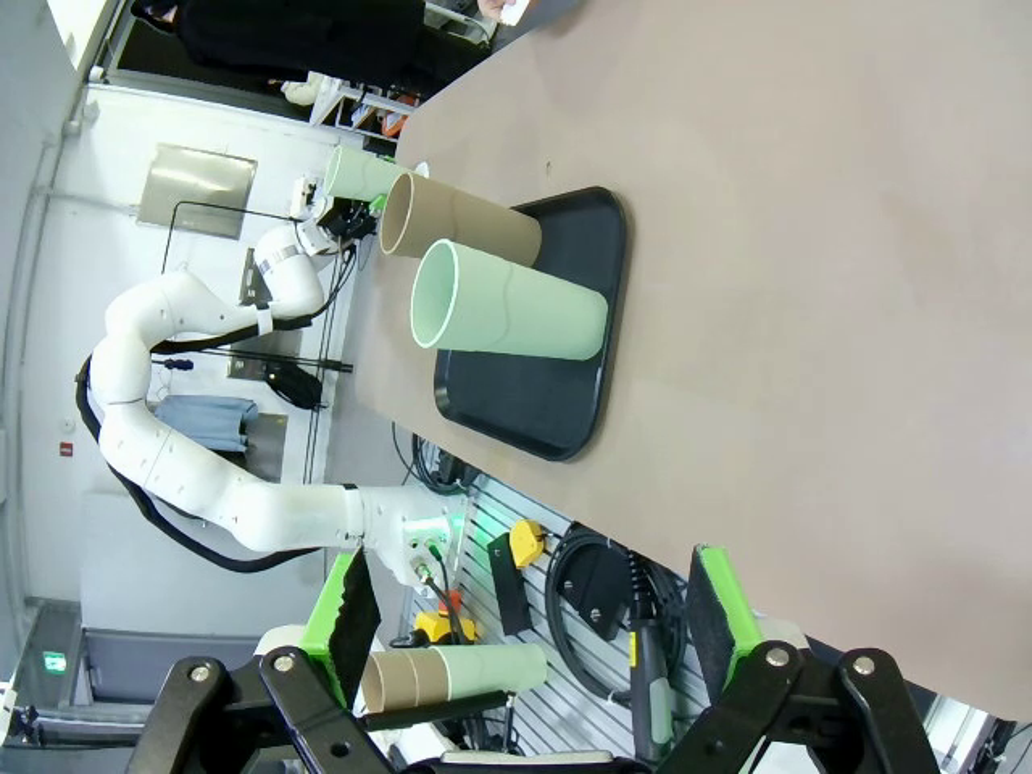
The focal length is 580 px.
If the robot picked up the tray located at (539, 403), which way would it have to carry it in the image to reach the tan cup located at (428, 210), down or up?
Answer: Up.
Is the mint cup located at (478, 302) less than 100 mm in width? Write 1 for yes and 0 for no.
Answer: 1
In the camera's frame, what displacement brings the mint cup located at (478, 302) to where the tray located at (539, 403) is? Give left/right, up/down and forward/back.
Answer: 50 mm right; 76 mm down; 164 mm forward.
